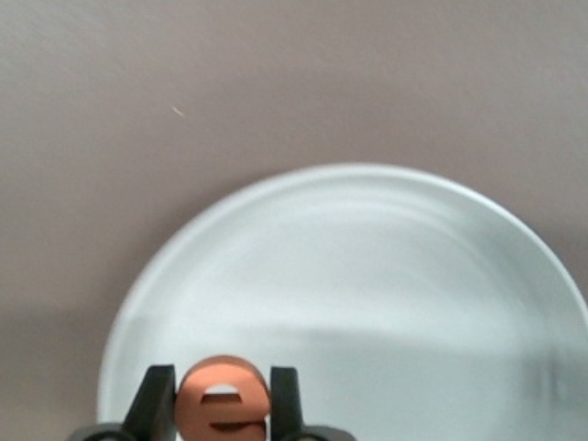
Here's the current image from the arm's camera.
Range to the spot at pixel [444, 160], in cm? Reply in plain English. From the viewpoint of this photo, the spot at pixel [444, 160] is 24.6 cm away.
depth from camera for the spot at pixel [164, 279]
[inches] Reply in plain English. The estimated depth of the spot at pixel [164, 279] from the camera is 8.9 in.
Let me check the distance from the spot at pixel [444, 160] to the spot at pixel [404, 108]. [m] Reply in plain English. The distance of the spot at pixel [444, 160] from the spot at pixel [404, 108] is about 0.027 m.
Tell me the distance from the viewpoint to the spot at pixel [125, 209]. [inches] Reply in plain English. The distance between the lens and the spot at pixel [125, 209] is 9.5 in.
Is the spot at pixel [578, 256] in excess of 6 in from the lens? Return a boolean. true
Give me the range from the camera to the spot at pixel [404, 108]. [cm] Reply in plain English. From where the picture was taken, the spot at pixel [404, 108] is about 24.2 cm away.
